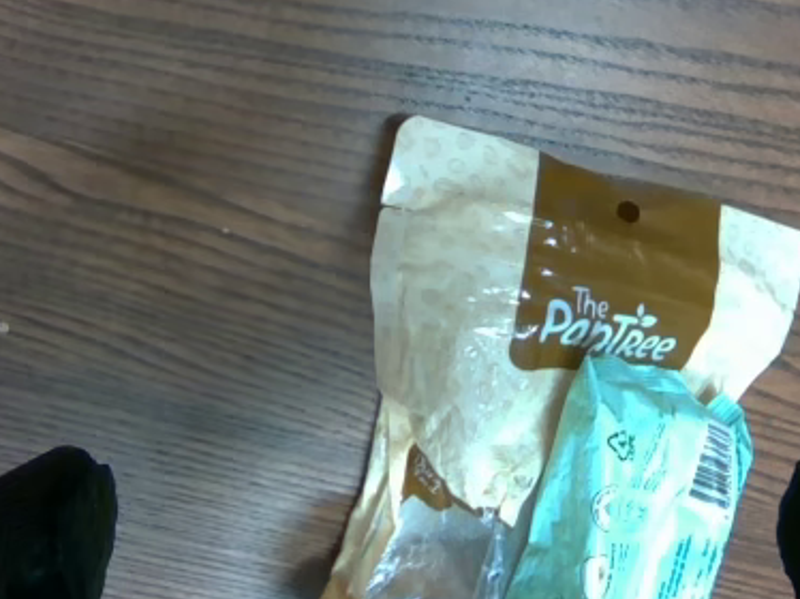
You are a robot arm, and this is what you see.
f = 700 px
Operator: Looking at this frame, should the TCP go left to align with the tan pouch?
Robot: No.
Operator: Which side of the fingers is the small teal pack located at 649,463 on, and how far over?
Robot: Right by 6.1 cm.
Operator: gripper pushed 20 cm where it points... still short of the tan pouch?
Robot: No.
Operator: What forward advance puts the fingertips level with the small teal pack located at 649,463?
Robot: Roughly 8.1 cm.
